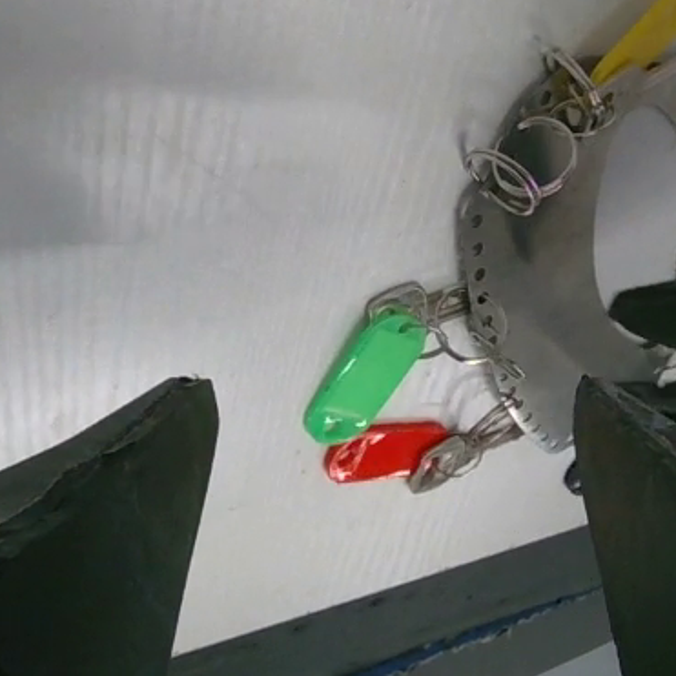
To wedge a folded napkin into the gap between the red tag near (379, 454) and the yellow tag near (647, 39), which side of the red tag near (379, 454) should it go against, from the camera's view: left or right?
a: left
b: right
b

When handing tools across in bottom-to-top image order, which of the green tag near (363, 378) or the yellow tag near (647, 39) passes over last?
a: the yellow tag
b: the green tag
a

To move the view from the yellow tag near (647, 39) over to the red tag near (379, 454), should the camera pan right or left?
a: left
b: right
a

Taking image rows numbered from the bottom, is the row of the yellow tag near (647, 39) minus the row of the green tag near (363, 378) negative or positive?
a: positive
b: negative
a

